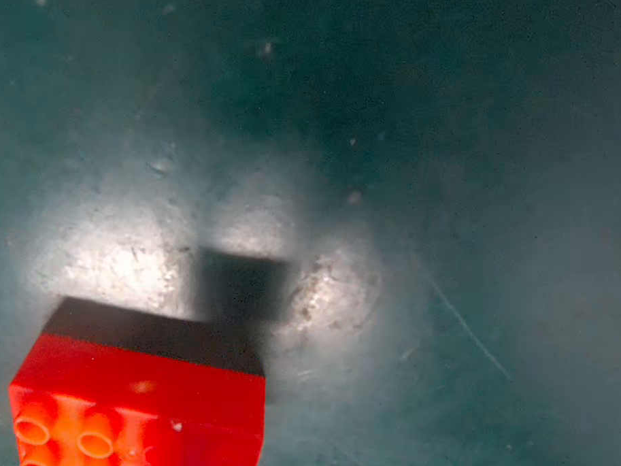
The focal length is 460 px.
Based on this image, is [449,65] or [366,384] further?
[366,384]

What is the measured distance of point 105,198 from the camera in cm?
9.8

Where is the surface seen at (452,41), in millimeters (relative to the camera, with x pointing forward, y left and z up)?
(92, -22, 30)

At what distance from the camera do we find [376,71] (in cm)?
9.3

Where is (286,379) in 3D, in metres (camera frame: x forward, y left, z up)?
(0.126, 0.007, -0.037)

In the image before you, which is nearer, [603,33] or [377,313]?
[603,33]

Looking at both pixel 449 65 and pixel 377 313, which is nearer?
pixel 449 65

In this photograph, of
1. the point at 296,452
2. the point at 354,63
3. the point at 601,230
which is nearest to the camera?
the point at 354,63

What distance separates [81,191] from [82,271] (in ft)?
0.068

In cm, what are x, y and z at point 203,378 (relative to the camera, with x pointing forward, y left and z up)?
(11.4, 2.8, -3.5)

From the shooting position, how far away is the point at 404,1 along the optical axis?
88 millimetres

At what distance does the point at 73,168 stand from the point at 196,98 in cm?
3.2

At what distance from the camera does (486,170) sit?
10.4cm

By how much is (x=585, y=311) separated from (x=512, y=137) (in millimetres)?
45

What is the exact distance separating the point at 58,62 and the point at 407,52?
6.5cm

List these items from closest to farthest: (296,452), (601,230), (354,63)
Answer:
1. (354,63)
2. (601,230)
3. (296,452)

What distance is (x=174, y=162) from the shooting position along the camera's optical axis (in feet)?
0.316

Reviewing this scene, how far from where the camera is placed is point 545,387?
13.1 cm

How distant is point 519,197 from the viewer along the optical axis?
10.8cm

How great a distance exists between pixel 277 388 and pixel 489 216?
0.211ft

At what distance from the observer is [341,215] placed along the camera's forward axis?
105 mm

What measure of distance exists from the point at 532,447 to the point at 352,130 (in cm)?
10.0

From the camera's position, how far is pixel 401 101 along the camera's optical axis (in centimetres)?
9.6
